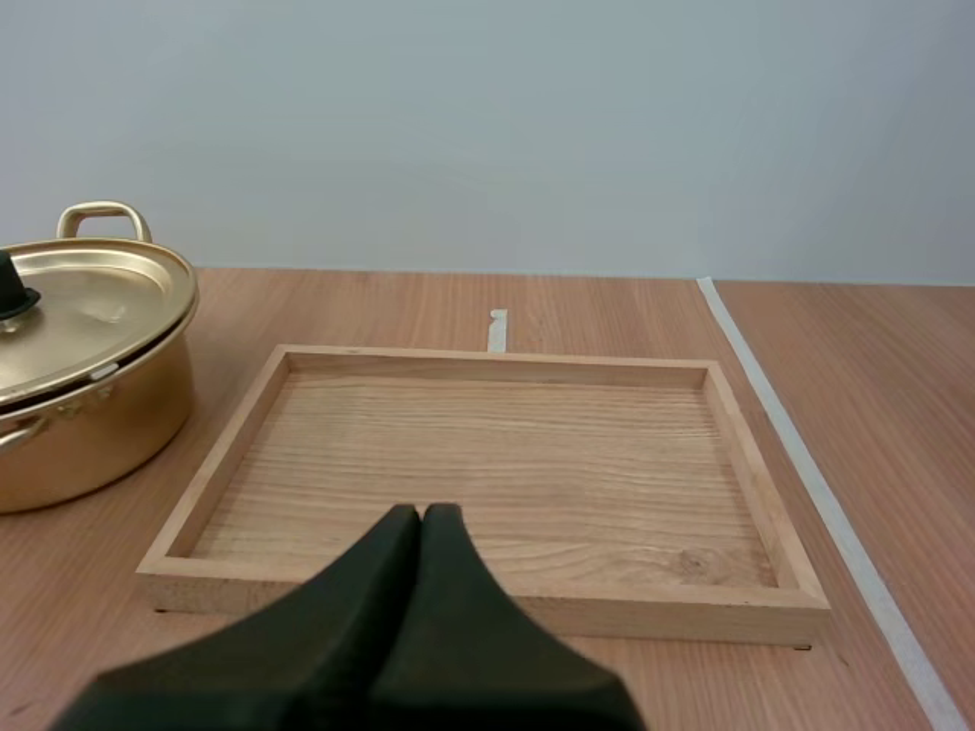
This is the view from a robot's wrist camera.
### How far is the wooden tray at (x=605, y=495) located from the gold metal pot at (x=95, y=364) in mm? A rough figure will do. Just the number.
228

